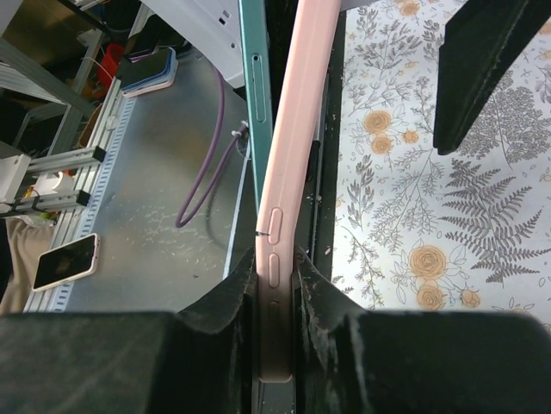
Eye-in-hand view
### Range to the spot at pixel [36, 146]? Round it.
about 219cm

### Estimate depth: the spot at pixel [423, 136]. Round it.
about 45cm

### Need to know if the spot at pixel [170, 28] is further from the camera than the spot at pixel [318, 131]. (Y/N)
Y

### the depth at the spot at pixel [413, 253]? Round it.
about 40cm

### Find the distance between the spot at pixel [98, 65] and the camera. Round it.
about 232cm

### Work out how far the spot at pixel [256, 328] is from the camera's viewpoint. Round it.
about 10cm

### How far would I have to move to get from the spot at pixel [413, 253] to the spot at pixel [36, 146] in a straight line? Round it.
about 255cm

